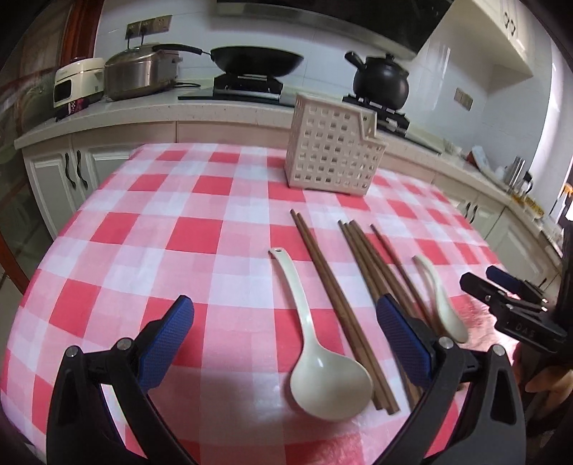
whats closer to the camera the white perforated utensil basket at 335,150 or the spot at 134,74 Answer: the white perforated utensil basket at 335,150
whats closer to the camera the spot at 266,130 or the spot at 447,226 Answer: the spot at 447,226
whats closer to the camera the spot at 464,210 or the spot at 432,275 Answer: the spot at 432,275
whats closer to the camera the rice cooker at 140,73 or the spot at 301,88 Answer: the rice cooker at 140,73
whats closer to the camera the spot at 399,274 or the wok at 256,61 Answer: the spot at 399,274
